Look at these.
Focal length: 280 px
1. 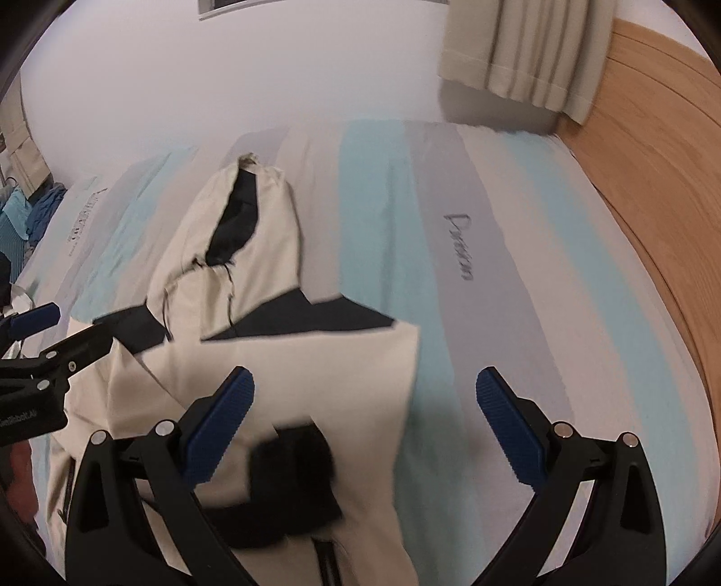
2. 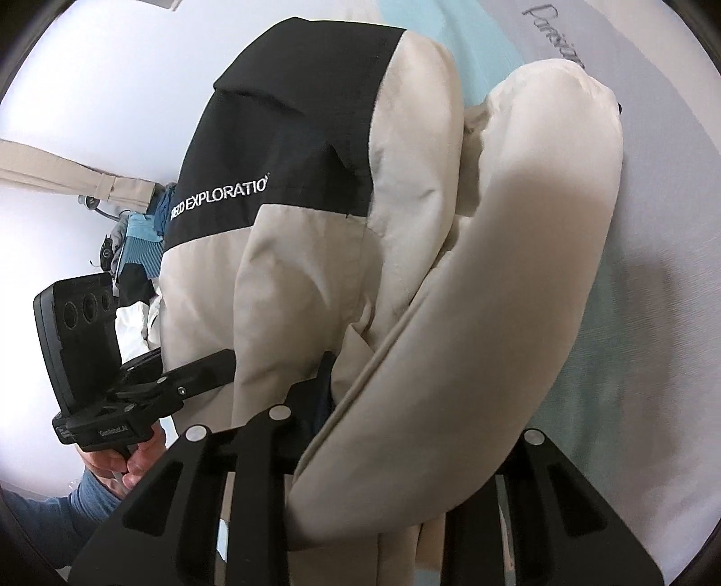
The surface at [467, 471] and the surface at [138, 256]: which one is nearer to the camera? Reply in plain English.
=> The surface at [467, 471] is closest.
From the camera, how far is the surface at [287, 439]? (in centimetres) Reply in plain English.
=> Approximately 6.8 cm.
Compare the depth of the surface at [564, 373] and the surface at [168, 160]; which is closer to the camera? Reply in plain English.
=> The surface at [564, 373].
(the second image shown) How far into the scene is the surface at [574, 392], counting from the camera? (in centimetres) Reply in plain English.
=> It's about 11.9 cm away.
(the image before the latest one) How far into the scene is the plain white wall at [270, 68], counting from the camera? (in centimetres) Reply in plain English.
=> Around 50.2 cm.
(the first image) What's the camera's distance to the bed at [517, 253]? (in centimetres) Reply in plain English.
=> The depth is 40.8 cm.
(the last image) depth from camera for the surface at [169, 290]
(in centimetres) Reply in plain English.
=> I'd say 13.5 cm.
